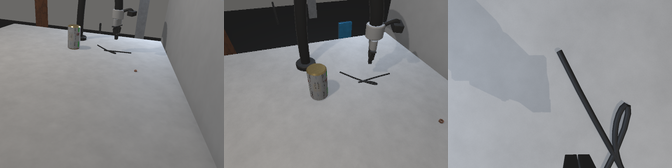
### Find the distance between the spot at [636, 73] and the camera.
about 194 millimeters

### What depth would a depth sensor at the camera report for the spot at [495, 101]?
about 202 millimeters

### How much distance separates the camera from the spot at [484, 40]?
about 198 millimeters

### camera to the spot at [584, 131] distance pls
about 200 millimeters

